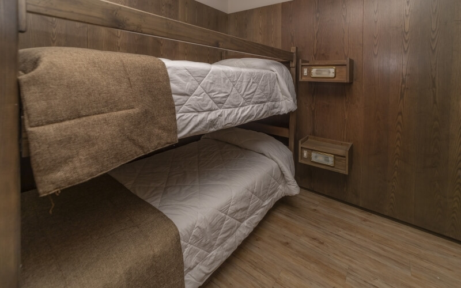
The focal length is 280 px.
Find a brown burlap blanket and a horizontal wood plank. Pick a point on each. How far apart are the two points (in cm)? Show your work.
Brown burlap blanket: at (91, 112), depth ≈ 116.4 cm
Horizontal wood plank: at (267, 129), depth ≈ 307.7 cm
Gap in the image plane ≈ 99.4 cm
Depth gap = 307.7 - 116.4 = 191.3 cm
Straight-line distance = sqrt(gap in the image plane^2 + depth gap^2) = sqrt(99.4^2 + 191.3^2) = 215.6 cm
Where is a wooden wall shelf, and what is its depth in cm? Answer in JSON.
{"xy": [327, 71], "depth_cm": 254.2}
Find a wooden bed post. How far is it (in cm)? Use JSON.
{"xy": [294, 113], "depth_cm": 287.3}
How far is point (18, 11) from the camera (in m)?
1.05
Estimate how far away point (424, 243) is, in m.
2.26
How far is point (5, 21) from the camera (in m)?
1.02
